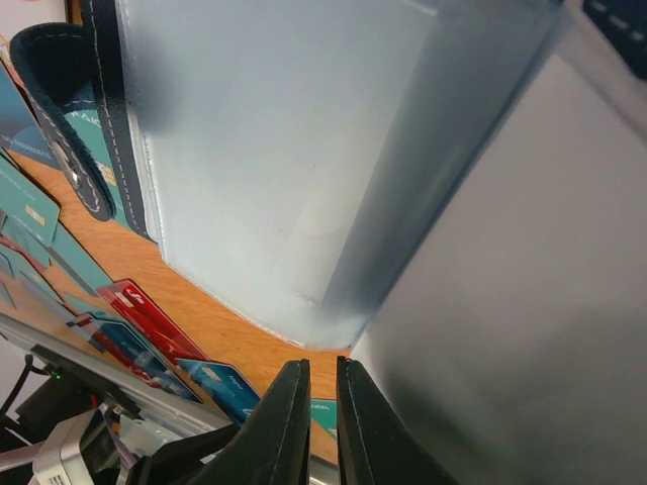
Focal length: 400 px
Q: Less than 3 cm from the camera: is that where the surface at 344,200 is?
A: no
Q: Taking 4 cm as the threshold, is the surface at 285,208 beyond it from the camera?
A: yes
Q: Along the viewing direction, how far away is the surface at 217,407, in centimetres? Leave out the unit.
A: 27.1
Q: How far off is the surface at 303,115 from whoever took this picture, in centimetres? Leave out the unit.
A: 6.5
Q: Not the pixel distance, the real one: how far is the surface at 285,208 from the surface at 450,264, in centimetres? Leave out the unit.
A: 3.4
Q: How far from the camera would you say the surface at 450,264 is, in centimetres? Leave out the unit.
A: 7.4
